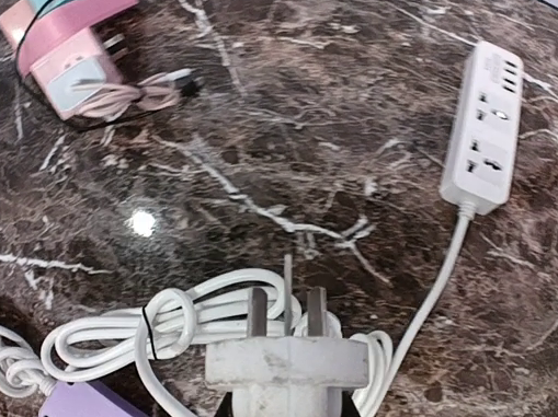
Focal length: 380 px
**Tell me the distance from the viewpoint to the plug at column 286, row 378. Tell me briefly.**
64 millimeters, roughly.

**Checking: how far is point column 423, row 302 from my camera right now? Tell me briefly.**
263 millimeters or so.

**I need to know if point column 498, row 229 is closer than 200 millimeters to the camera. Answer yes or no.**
No.

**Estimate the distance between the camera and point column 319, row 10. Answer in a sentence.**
It's 342 millimeters away.

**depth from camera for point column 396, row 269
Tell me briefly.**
Estimated at 272 millimeters.

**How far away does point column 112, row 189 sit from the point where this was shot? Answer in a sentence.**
It's roughly 301 millimeters from the lens.

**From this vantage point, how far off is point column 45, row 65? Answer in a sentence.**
The depth is 253 millimeters.

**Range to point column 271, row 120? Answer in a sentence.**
The camera is 310 millimeters from point column 271, row 120.

